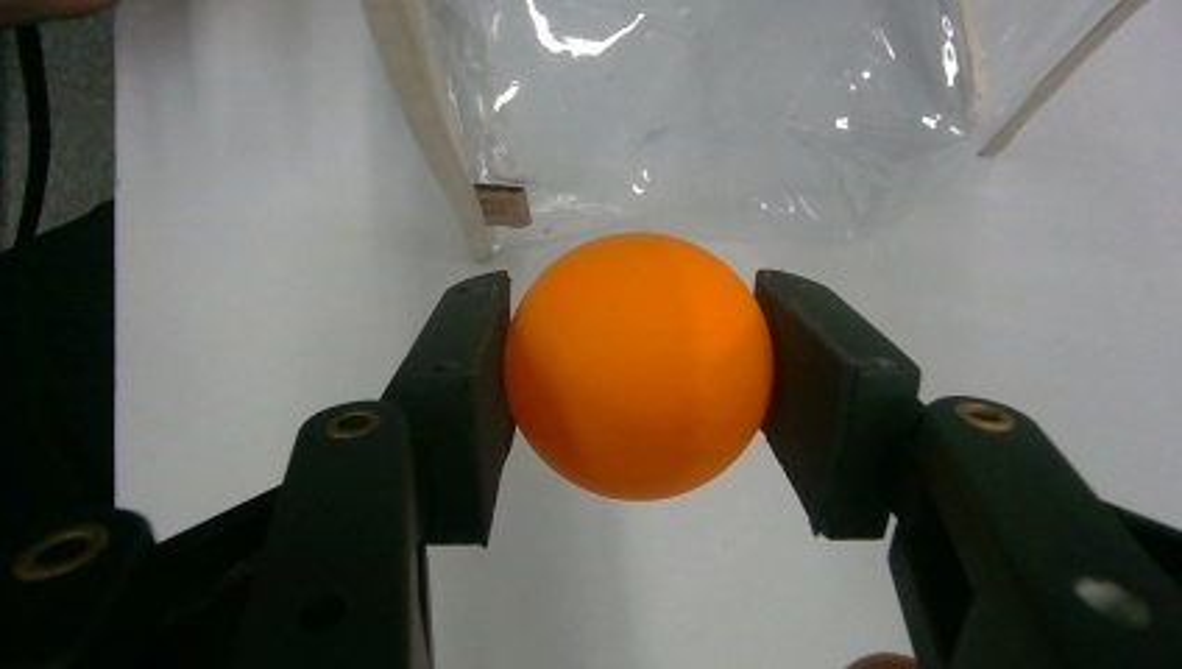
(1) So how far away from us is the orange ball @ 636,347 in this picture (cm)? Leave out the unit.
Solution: 8.8
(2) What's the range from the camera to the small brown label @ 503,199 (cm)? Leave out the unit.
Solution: 21.2
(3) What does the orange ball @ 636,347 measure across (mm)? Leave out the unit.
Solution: 41
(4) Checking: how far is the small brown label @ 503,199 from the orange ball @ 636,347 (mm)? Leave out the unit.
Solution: 138
